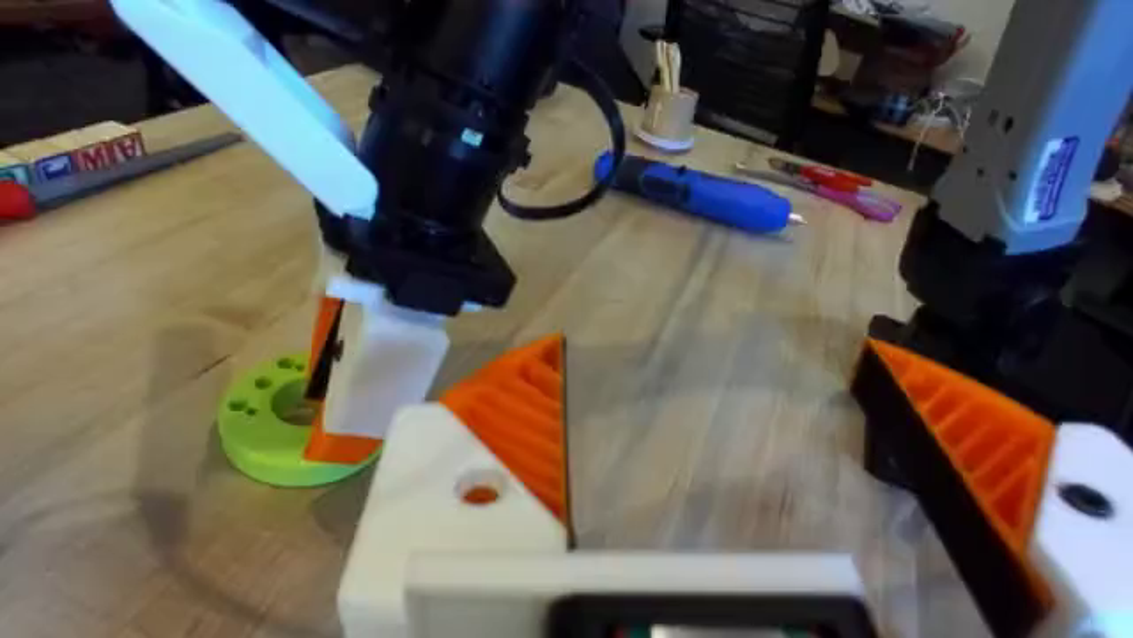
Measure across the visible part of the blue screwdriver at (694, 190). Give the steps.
Real size: about 21.6 cm
Endpoints: (619, 168), (804, 223)
Apparent size = sqrt((804 - 619)^2 + (223 - 168)^2) = 193 px
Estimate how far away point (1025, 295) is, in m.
0.39
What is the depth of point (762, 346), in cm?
50.3
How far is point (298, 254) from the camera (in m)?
0.49
